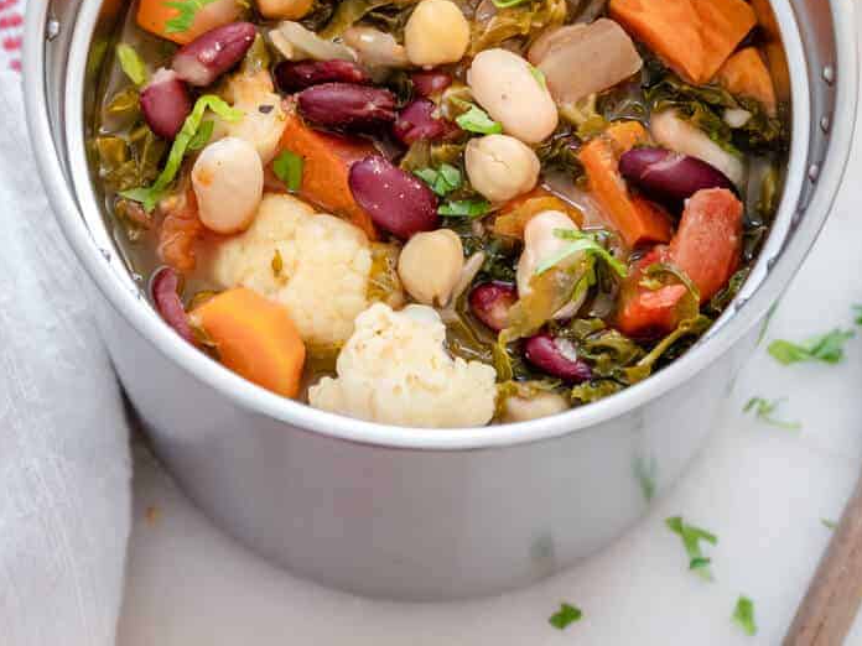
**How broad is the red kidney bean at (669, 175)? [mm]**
roughly 8 mm

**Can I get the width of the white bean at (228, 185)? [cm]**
I'd put it at 1 cm.

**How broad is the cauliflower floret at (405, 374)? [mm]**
Around 22 mm across.

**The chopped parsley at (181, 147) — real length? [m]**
I'd guess 0.02 m.

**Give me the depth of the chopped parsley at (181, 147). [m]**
0.43 m, roughly.

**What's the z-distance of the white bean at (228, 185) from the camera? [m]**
About 0.42 m.

